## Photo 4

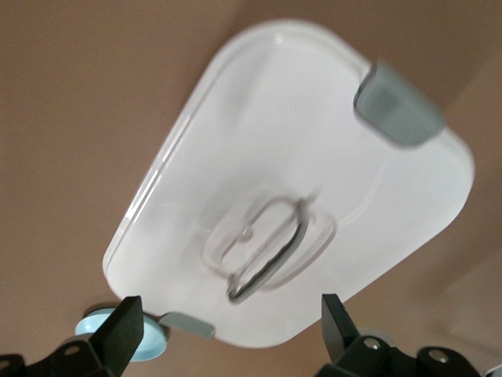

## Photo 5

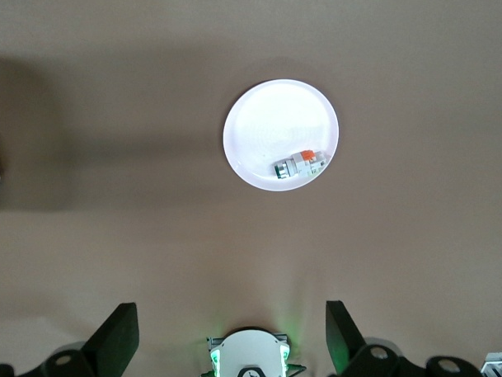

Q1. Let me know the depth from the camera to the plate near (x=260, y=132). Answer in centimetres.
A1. 51.5 centimetres

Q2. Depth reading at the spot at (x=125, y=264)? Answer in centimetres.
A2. 63.1 centimetres

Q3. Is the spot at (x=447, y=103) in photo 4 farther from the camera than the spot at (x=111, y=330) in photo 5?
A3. yes

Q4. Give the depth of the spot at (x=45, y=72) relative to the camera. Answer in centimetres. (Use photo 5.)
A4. 46.1 centimetres

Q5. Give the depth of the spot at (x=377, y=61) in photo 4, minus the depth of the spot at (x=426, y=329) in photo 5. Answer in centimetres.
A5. -44.0 centimetres

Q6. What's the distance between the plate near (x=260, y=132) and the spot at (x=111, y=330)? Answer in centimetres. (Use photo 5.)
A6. 42.4 centimetres

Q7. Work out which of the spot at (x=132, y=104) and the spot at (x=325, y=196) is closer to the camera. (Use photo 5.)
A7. the spot at (x=132, y=104)

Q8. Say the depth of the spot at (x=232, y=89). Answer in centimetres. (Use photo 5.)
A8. 48.6 centimetres

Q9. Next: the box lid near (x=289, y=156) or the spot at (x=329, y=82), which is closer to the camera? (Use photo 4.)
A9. the spot at (x=329, y=82)

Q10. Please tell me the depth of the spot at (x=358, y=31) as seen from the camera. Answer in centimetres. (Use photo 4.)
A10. 31.4 centimetres

